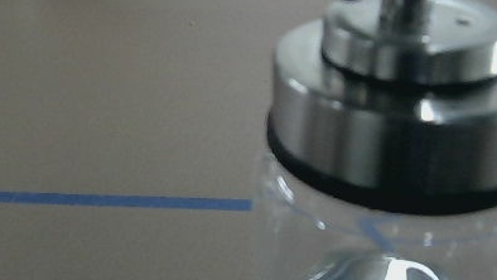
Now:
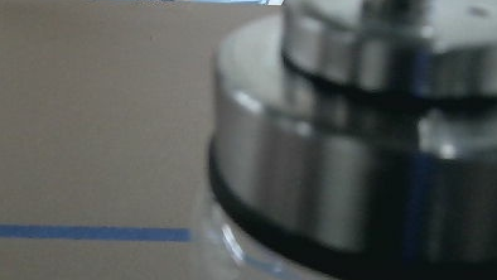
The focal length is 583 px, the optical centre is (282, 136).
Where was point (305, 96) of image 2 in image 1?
[338, 83]
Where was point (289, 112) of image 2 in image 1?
[326, 94]
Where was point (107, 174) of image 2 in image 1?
[156, 150]
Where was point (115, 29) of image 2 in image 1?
[156, 16]
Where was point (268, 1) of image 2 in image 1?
out of view
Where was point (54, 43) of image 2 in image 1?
[101, 29]
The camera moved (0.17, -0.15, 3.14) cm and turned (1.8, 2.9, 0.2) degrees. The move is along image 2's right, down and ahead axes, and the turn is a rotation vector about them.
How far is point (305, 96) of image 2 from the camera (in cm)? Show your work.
Match in image 1: (338, 83)
Lens distortion: small
Corrected for the turn = (338, 83) rotated by (-1.8, -2.9, -0.2) degrees = (308, 101)
Disparity in y = 101 - 96 = 5 px, too small to triangulate
Depth ~ 19.5 cm
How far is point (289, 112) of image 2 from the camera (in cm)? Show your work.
Match in image 1: (326, 94)
Lens distortion: small
Corrected for the turn = (326, 94) rotated by (-1.8, -2.9, -0.2) degrees = (296, 112)
Disparity in x = 296 - 289 = 7 px, too small to triangulate
Depth ~ 19.5 cm
